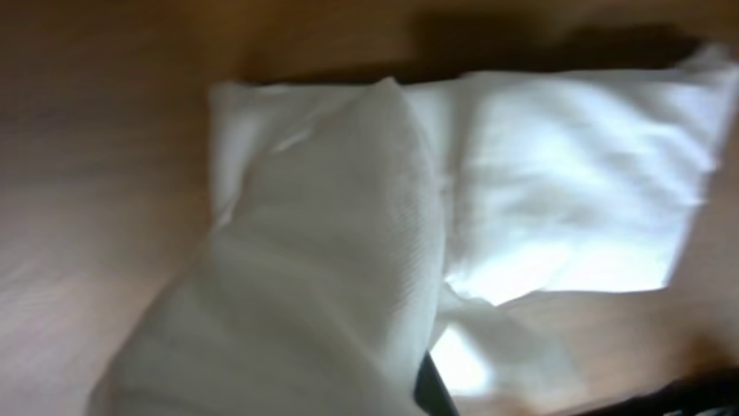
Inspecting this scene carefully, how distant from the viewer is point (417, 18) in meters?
0.19

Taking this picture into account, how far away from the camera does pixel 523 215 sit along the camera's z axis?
0.801 feet

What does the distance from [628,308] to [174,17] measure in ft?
1.24

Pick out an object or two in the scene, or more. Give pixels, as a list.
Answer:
- held cloth (298, 294)

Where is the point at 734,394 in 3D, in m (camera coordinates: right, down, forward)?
(0.406, 0.208, 0.437)

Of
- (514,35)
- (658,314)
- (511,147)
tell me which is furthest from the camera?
(658,314)

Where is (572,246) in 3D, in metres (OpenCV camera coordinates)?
(0.128, 0.024, 0.257)

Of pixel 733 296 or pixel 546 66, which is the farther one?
pixel 733 296

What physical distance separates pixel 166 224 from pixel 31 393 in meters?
0.14

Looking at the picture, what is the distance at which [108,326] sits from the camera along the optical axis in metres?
0.23

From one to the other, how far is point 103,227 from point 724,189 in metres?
0.40

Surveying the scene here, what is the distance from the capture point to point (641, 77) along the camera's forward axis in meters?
0.22

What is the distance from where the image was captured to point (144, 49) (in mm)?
173

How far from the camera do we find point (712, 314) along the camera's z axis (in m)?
0.38

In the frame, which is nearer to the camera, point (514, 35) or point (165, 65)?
point (165, 65)

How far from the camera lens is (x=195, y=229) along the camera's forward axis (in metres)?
0.22

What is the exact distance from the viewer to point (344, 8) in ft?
0.59

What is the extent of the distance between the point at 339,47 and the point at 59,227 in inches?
6.10
